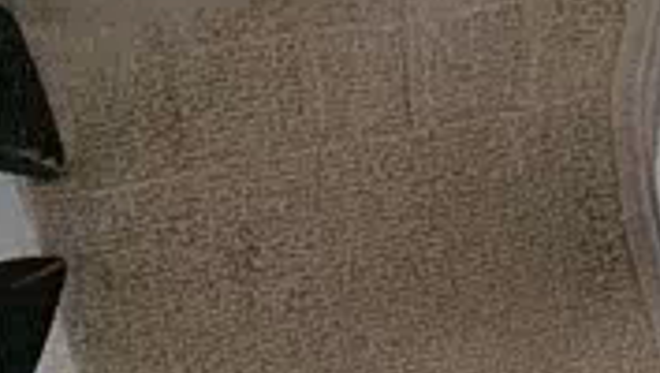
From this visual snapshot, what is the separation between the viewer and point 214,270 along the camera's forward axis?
0.737 feet

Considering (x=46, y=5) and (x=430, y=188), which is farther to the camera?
(x=430, y=188)

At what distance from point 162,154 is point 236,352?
0.195 feet

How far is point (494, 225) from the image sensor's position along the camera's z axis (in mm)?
236

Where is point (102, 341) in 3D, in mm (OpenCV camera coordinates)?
(-63, 43, 223)

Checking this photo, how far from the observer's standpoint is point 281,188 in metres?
0.22

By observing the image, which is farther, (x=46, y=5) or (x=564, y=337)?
(x=564, y=337)

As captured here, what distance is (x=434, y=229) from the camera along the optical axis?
234mm

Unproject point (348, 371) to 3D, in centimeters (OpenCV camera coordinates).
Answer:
(0.5, 5.3, 23.2)

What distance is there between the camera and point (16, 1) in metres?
0.19

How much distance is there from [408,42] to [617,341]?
0.11 meters

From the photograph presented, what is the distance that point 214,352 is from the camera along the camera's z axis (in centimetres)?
22.7

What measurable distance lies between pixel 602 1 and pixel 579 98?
28mm

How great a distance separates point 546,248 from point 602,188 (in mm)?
24

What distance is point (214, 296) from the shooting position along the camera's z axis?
22.6cm

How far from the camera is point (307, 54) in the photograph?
0.696 ft

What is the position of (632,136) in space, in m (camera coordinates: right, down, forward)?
(0.088, -0.015, 0.236)

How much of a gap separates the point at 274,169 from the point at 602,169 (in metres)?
0.10

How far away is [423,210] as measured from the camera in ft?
0.76
